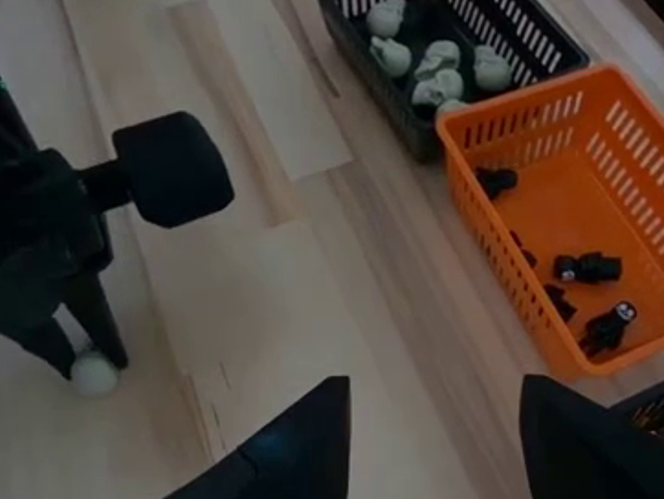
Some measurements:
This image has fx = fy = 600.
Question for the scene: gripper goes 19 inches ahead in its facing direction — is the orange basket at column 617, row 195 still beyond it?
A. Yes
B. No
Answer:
B
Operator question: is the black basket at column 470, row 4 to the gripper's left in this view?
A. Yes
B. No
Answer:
B
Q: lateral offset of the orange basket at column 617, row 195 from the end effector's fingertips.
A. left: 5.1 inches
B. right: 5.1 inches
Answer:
B
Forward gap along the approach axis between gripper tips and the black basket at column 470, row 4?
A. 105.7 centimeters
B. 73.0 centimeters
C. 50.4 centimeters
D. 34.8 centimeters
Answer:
D
